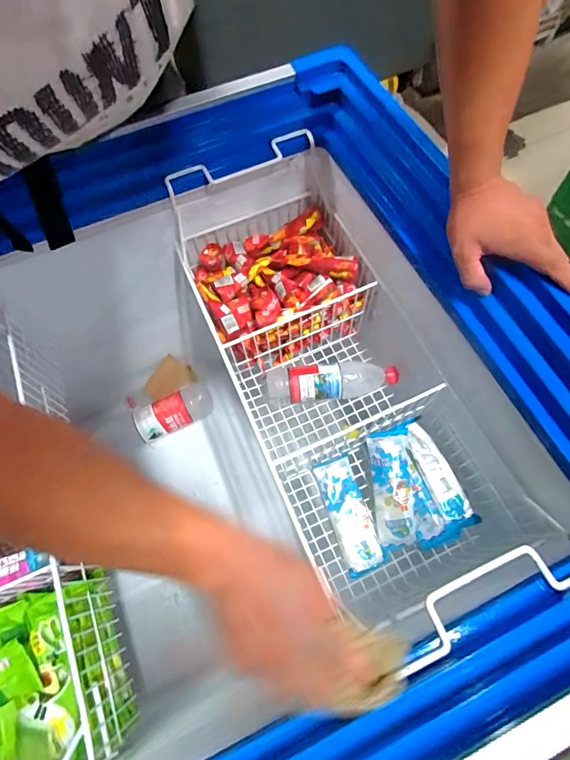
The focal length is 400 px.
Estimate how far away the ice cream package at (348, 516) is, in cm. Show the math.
Edges: (329, 460), (370, 571)
True size ≈ 18.6 cm
Size in the image = sqrt((370 - 329)^2 + (571 - 460)^2) = 118 px
Distance from the camera = focal length * true size / size in the image = 400 * 18.6 / 118 = 63.1 cm
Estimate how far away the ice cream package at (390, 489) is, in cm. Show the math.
Edges: (386, 431), (400, 547)
True size ≈ 18.4 cm
Size in the image = sqrt((400 - 386)^2 + (547 - 431)^2) = 117 px
Distance from the camera = focal length * true size / size in the image = 400 * 18.4 / 117 = 62.9 cm
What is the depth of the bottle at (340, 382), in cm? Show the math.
Edges: (264, 388), (399, 372)
True size ≈ 23.5 cm
Size in the image = sqrt((399 - 264)^2 + (388 - 372)^2) = 136 px
Distance from the camera = focal length * true size / size in the image = 400 * 23.5 / 136 = 69.1 cm
